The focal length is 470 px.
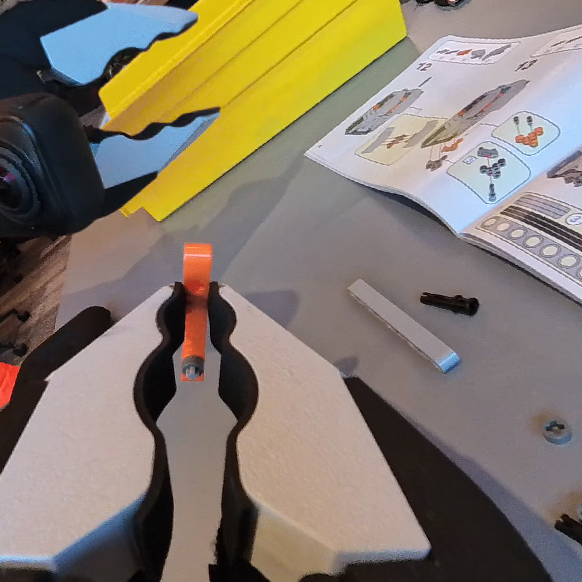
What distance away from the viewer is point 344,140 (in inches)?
14.35

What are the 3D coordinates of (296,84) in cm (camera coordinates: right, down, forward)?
(-0.2, -17.1, 42.1)

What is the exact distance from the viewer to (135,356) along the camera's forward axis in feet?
0.32

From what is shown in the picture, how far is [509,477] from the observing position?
161mm

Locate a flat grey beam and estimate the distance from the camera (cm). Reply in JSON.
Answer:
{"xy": [401, 325], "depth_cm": 21.5}

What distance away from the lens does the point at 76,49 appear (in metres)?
0.22

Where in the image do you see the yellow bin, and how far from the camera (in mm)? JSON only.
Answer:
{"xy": [281, 56], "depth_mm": 403}

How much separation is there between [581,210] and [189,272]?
0.16m

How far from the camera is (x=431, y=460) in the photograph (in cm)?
8.1

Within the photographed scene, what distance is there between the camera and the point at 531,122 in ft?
0.82

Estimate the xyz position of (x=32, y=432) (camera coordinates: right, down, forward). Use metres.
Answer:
(-0.045, 0.025, 0.074)

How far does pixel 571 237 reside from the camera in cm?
20.3

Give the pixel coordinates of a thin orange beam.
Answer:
[195, 301]

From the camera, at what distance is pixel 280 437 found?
0.266ft
